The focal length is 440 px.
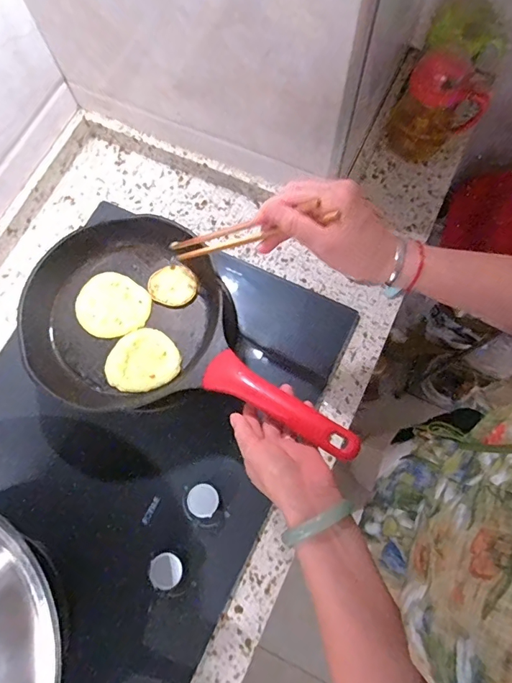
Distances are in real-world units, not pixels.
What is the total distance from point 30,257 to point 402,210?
0.587 meters

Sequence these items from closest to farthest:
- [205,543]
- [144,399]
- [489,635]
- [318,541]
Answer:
[489,635], [318,541], [144,399], [205,543]

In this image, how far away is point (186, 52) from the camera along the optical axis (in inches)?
20.35

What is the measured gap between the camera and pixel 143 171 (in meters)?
0.731

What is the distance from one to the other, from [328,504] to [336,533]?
0.023m

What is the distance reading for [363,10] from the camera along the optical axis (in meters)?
0.386

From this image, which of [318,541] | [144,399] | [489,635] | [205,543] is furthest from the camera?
[205,543]

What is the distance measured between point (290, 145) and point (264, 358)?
0.289 metres

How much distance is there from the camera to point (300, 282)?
0.672m

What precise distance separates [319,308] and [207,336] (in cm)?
18.3

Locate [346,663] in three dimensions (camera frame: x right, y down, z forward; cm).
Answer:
(6.7, 23.8, 32.4)

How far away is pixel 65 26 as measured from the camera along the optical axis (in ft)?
1.851

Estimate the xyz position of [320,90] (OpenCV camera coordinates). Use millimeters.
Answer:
(71, -276, 483)

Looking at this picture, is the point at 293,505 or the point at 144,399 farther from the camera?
the point at 144,399

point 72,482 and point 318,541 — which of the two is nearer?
point 318,541

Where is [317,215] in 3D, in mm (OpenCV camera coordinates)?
(52, -108, 375)

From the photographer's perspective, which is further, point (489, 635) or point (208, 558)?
point (208, 558)

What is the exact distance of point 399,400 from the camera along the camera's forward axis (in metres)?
1.337

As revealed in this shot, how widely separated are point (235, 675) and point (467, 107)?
824mm

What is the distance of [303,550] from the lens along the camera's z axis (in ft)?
1.171

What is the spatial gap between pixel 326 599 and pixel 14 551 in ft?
1.034

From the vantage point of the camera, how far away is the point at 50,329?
0.568m

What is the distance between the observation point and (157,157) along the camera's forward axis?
0.723m
